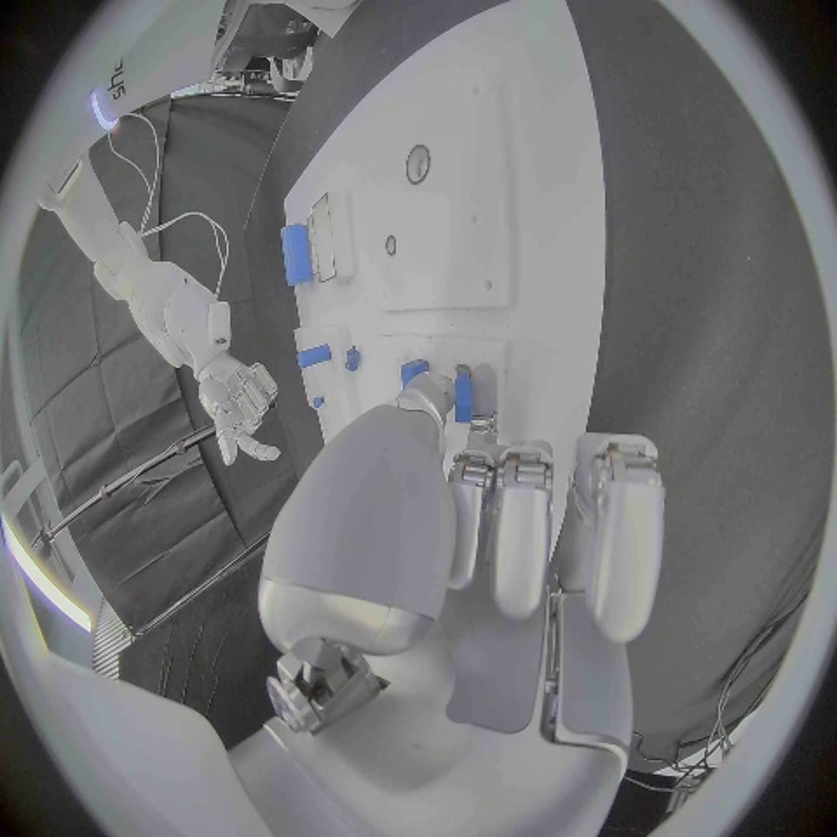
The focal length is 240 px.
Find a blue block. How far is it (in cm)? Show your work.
Position in the image: (295, 239)
Endpoints: (292, 225), (300, 282)
Apparent span = √((300 - 292)² + (282 - 225)²) = 58 px
Real span ≈ 6.0 cm
Distance = focal length · real span / apparent span = 240 · 6.0 / 58 = 24.8 cm
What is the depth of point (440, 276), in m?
0.139
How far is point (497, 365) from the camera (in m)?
0.133
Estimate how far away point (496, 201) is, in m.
0.102
